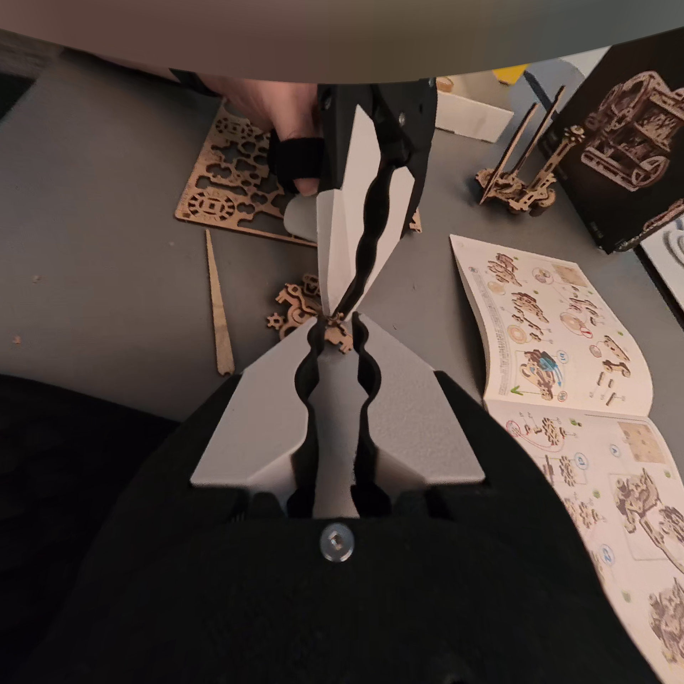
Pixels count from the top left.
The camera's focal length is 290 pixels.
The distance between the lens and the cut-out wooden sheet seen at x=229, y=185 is 21.6 cm.
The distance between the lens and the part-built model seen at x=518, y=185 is 28.8 cm.
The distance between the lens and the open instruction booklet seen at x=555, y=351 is 20.4 cm.
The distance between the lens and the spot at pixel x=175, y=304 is 16.9 cm.
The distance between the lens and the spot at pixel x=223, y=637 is 4.0 cm.
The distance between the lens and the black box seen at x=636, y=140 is 27.8 cm.
